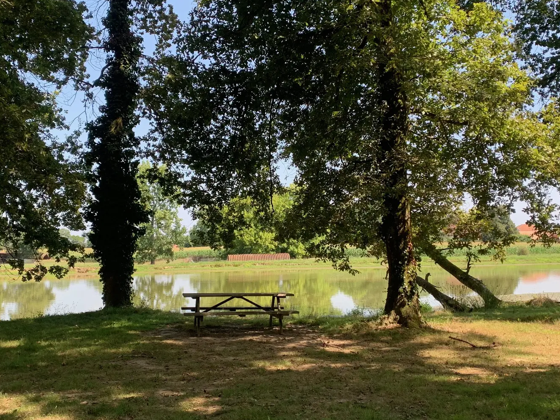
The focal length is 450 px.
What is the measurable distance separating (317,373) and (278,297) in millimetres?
3878

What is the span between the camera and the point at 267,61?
8.62 meters

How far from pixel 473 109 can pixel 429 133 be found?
3.48 feet

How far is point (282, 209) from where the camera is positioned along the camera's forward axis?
13.1 meters

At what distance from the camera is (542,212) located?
8.14m

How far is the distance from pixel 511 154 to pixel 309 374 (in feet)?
16.7

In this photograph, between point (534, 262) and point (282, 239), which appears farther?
point (534, 262)

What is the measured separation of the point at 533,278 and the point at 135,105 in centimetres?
2865

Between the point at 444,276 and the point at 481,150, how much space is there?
23.2 metres

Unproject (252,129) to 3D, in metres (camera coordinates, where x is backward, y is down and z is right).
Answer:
(-9.69, -1.72, -0.59)

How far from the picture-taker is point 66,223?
10.3m

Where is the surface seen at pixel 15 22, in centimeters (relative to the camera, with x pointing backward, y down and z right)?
(-953, -393, -554)

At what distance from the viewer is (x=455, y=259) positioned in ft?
135

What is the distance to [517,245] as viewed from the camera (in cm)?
5469

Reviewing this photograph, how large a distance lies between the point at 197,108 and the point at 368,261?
39536 mm

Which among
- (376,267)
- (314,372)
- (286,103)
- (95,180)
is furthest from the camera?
(376,267)

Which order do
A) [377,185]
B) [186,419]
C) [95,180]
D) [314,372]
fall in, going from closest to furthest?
1. [186,419]
2. [314,372]
3. [377,185]
4. [95,180]

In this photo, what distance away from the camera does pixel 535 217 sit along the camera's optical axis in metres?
8.27

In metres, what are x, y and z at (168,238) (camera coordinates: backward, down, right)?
(-43.90, 2.75, -10.86)

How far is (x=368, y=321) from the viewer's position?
9381 mm

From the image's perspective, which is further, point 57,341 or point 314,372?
point 57,341

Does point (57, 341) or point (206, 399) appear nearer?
point (206, 399)

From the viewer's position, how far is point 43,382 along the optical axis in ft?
17.6
